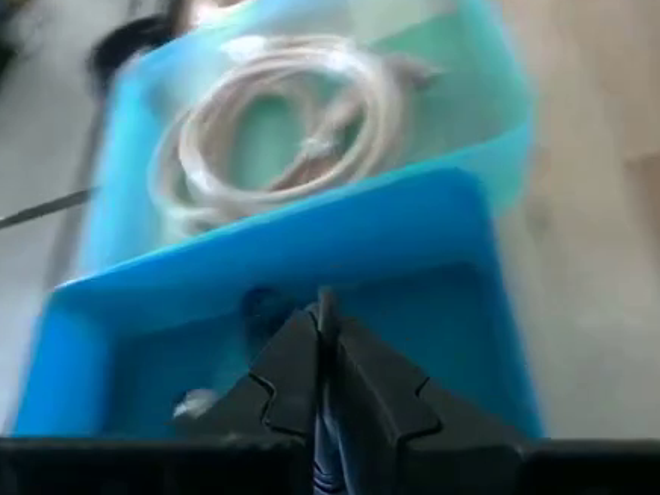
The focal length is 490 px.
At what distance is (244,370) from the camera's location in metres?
0.283

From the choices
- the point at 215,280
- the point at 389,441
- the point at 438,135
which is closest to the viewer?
the point at 389,441

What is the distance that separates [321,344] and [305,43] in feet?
0.940

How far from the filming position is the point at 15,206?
2.203 metres

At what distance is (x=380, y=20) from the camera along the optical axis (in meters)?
0.354

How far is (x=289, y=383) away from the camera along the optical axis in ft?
0.231

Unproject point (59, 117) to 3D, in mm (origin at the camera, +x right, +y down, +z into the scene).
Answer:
(-1402, -676, 2427)

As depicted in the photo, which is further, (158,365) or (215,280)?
(158,365)

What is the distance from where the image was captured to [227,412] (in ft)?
0.203

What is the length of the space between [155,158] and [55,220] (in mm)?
1967

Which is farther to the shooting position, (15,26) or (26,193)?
(15,26)

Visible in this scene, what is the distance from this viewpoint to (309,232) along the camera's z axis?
24.0 cm

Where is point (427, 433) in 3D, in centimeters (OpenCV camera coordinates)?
(1.1, 2.2, 5.9)

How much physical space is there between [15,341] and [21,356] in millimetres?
91

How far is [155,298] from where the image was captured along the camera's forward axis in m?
0.286

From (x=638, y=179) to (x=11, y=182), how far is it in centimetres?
274.0

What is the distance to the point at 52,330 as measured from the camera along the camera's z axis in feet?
0.904

